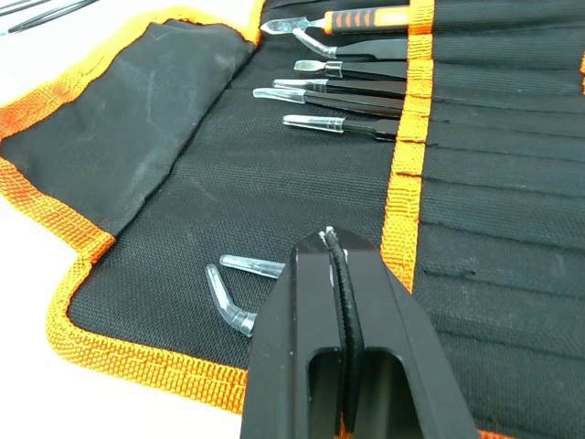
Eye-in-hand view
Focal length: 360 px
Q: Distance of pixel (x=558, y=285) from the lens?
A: Roughly 9.3 cm.
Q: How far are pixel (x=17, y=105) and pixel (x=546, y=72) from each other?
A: Roughly 20.4 cm.
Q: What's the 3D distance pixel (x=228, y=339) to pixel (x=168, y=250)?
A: My estimate is 3.7 cm.
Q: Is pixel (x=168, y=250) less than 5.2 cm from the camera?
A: No
